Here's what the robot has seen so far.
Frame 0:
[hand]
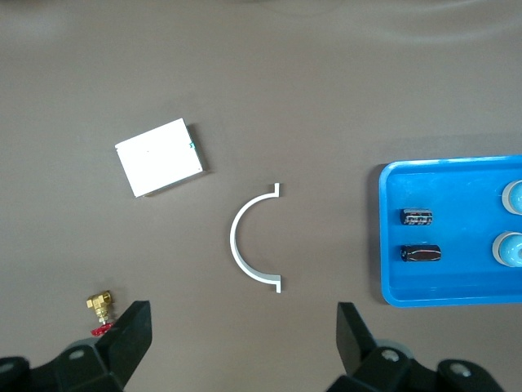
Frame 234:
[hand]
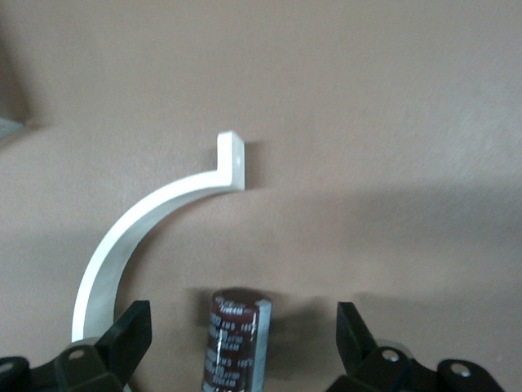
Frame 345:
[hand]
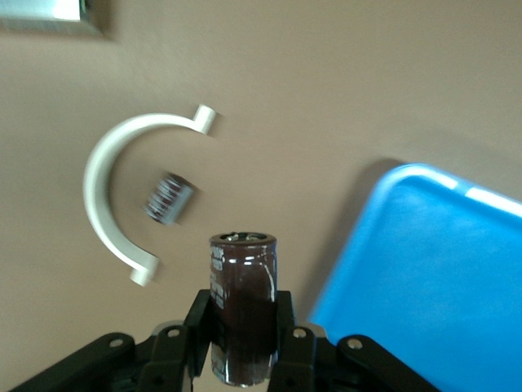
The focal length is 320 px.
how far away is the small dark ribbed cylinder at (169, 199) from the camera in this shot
Close to 12.4 inches.
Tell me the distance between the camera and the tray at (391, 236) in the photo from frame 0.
Close to 23.2 inches.
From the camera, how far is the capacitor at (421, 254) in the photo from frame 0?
About 22.2 inches.
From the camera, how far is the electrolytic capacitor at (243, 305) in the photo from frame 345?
Estimated at 5.3 inches.
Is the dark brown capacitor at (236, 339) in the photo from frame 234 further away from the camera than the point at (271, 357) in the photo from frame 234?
No.
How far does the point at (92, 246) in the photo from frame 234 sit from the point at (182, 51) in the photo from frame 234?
Best guess: 4.8 inches.
